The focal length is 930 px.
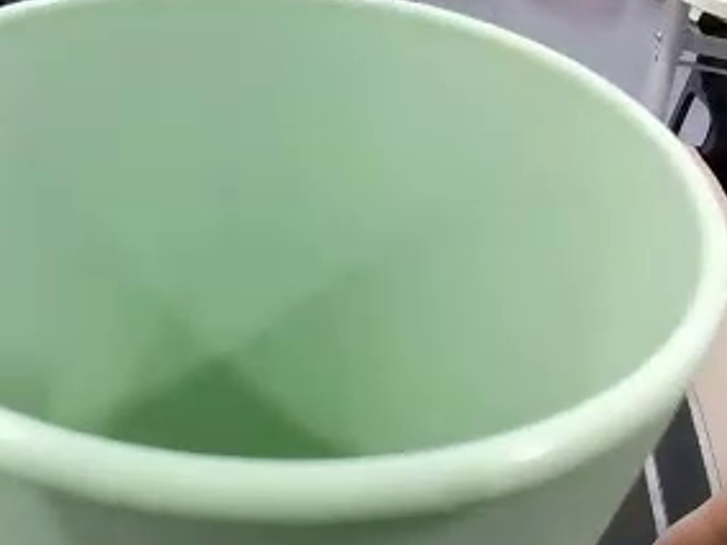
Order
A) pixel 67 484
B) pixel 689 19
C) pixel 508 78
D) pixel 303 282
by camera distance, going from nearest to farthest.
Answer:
1. pixel 67 484
2. pixel 508 78
3. pixel 303 282
4. pixel 689 19

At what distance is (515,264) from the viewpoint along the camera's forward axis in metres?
0.11

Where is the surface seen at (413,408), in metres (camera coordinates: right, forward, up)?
(0.007, 0.130, -0.019)

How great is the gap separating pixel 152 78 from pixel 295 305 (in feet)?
0.13

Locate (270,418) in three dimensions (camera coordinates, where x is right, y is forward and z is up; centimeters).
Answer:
(-1.4, 14.3, -2.3)

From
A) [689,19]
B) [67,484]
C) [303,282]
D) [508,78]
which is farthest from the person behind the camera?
[689,19]

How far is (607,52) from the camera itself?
10.173 feet

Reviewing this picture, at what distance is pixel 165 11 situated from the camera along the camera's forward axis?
110 millimetres

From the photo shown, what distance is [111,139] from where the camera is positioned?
114 mm

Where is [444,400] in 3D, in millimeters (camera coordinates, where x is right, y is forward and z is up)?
(11, 126, -18)

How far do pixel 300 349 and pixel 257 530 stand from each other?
88 millimetres

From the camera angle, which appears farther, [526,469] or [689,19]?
[689,19]

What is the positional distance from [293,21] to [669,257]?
5.7cm

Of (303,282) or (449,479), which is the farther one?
(303,282)

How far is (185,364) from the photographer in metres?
0.14

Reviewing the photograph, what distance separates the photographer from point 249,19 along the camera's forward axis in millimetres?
114

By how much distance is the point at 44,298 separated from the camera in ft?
0.38

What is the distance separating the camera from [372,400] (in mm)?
135

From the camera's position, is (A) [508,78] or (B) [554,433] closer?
(B) [554,433]

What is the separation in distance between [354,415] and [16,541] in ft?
0.28

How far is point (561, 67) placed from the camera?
0.10 m

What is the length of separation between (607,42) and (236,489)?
337.8 centimetres

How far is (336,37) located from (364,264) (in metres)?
0.03
